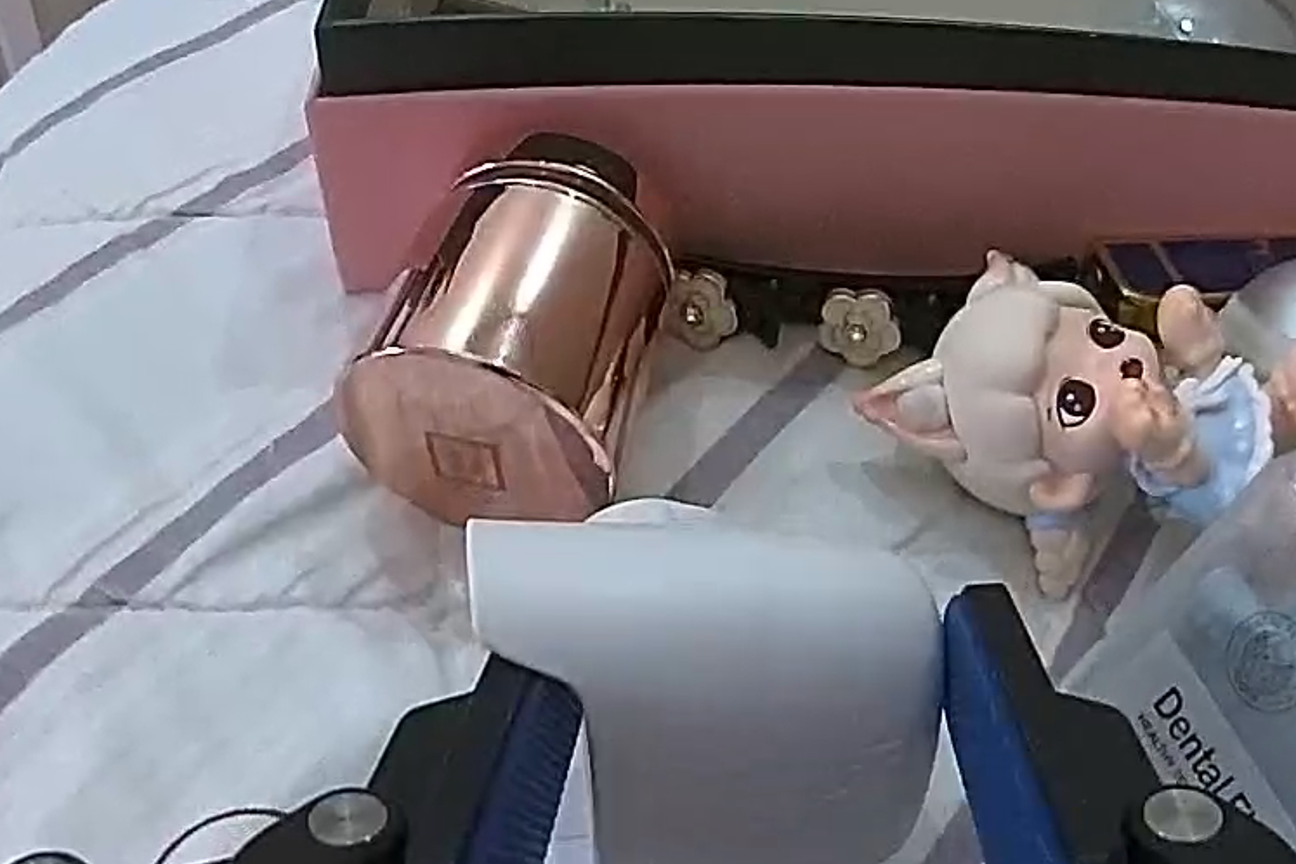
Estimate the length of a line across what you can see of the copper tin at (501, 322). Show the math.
Physical span: about 4.0 cm
Endpoints: (409, 268), (634, 401)
Apparent span = sqrt((634 - 409)^2 + (401 - 268)^2) = 261 px
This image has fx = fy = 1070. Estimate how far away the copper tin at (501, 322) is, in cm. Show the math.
Depth = focal length * physical span / apparent span = 1070 * 4.0 / 261 = 16.4 cm
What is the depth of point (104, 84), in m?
0.238
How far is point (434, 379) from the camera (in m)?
0.147
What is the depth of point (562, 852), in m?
0.106
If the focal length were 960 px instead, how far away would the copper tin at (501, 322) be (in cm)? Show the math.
Depth = focal length * physical span / apparent span = 960 * 4.0 / 261 = 14.7 cm
